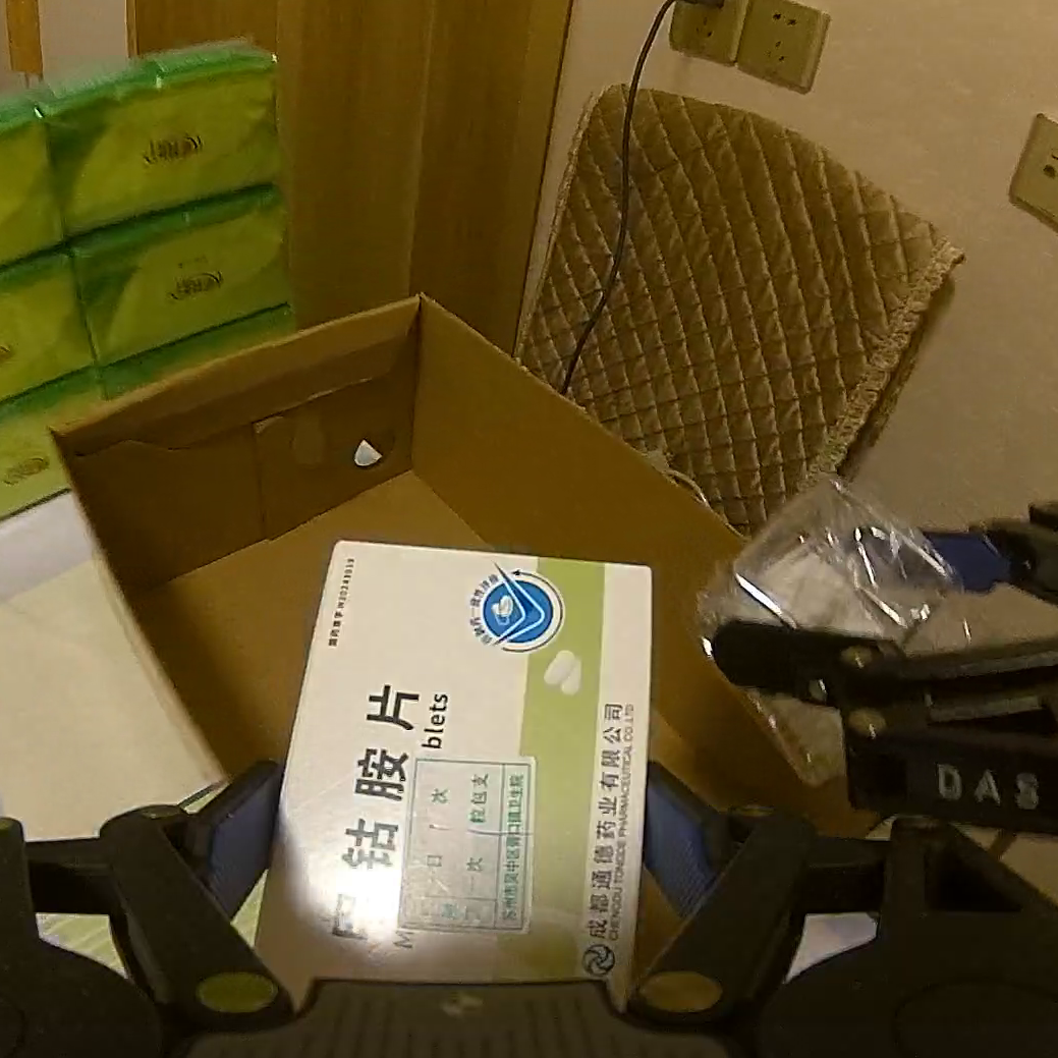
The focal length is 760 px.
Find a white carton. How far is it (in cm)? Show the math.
Pixel: (468, 738)
Opposite edges: (287, 768), (642, 796)
Size in the image = √((642 - 287)² + (796 - 768)²) = 356 px
True size ≈ 6.8 cm
Distance from the camera = focal length · true size / size in the image = 760 · 6.8 / 356 = 14.5 cm
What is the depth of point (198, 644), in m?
0.391
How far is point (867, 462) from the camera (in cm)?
71.6
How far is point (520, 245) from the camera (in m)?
0.916
